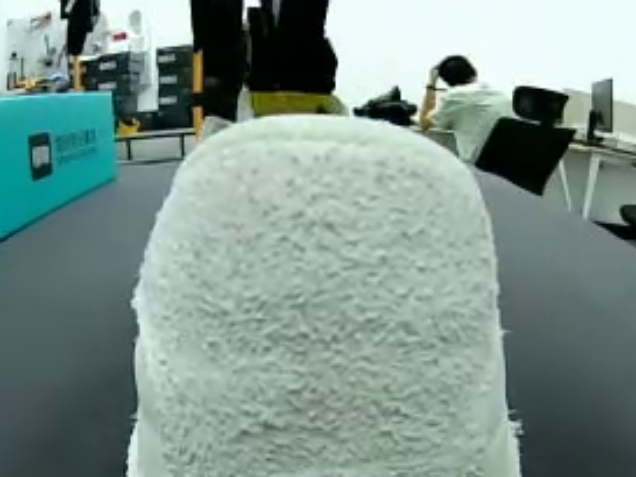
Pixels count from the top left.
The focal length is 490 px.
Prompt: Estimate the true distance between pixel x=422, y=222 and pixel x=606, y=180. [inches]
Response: approx 150.2 in

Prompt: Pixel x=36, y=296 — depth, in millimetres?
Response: About 312 mm from the camera.

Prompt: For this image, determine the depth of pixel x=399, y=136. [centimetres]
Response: I'd estimate 7.6 cm.

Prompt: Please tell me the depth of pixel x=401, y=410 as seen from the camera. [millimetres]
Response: Roughly 71 mm from the viewpoint.

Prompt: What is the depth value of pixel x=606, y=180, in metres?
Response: That's 3.209 m.

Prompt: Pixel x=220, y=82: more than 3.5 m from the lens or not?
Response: no

